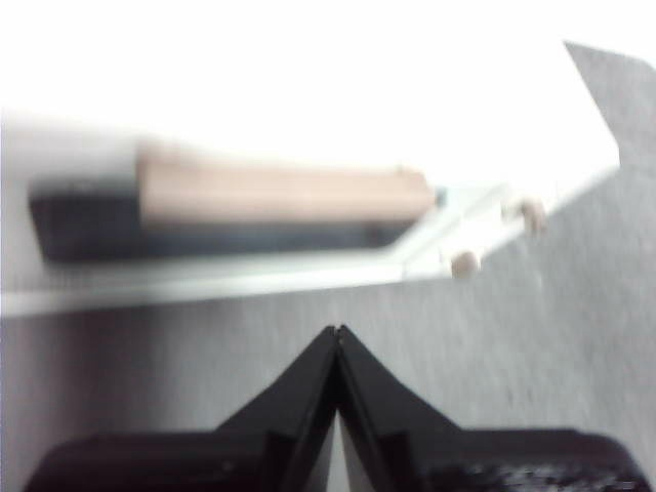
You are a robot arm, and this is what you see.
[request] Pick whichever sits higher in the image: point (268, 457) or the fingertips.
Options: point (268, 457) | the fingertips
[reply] the fingertips
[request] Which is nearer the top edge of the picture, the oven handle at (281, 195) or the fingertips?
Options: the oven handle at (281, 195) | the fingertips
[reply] the oven handle at (281, 195)
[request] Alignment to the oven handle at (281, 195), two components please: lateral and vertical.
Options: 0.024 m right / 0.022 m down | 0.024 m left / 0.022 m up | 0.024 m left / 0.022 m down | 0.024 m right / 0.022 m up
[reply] 0.024 m left / 0.022 m up
